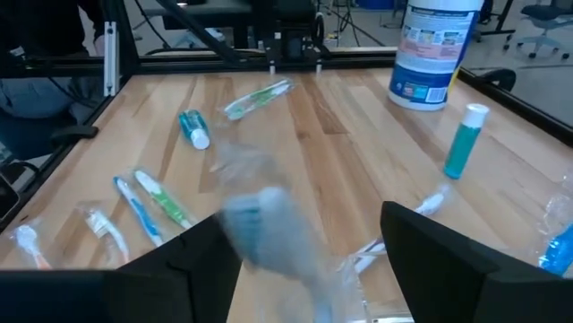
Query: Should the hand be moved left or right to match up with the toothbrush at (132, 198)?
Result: left
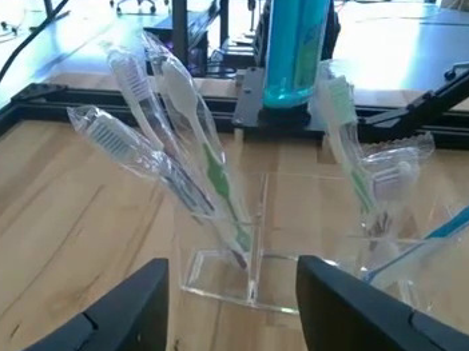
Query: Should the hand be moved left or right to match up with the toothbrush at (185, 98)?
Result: left
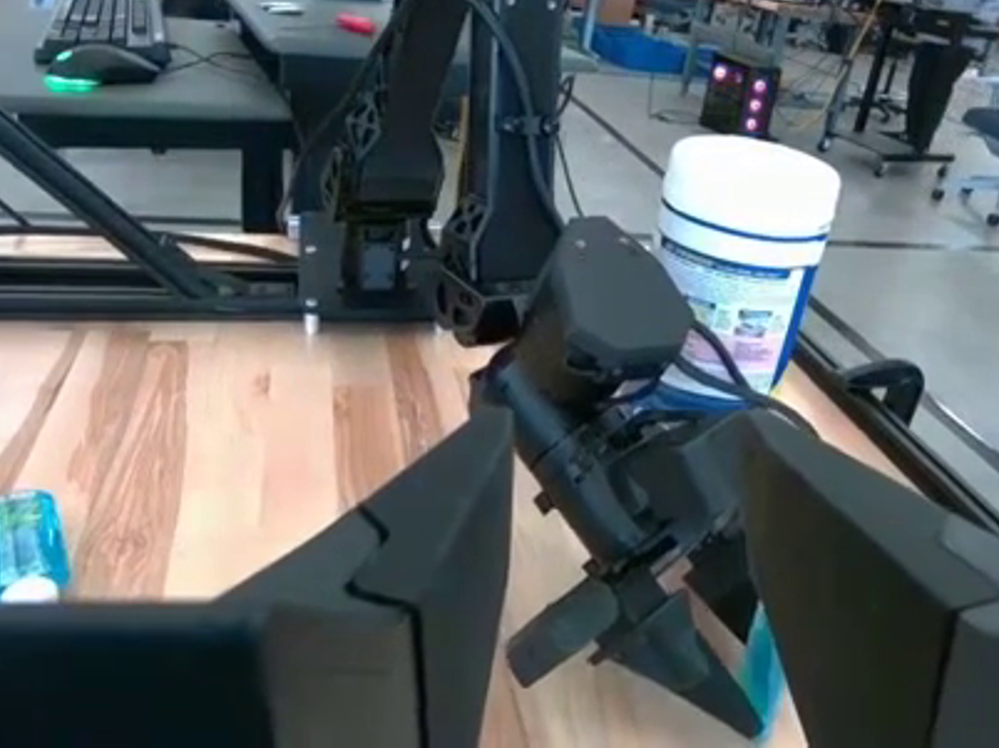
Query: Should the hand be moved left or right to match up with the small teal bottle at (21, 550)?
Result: left
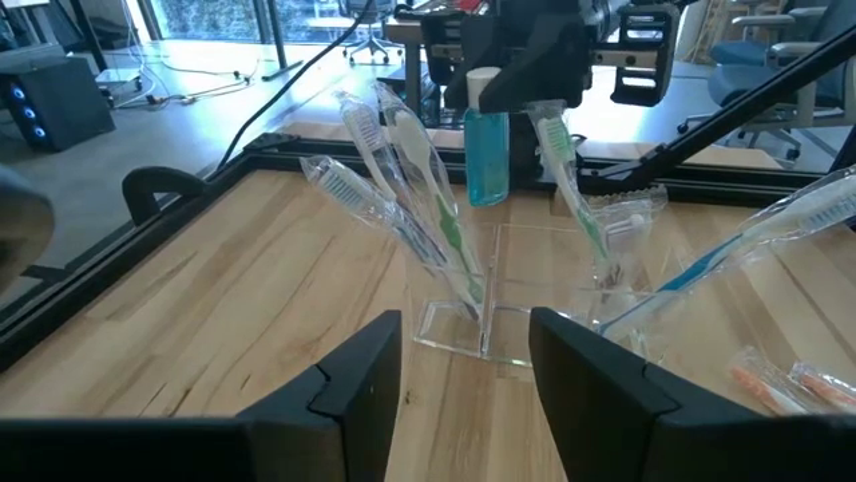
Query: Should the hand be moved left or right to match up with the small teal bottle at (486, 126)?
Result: right
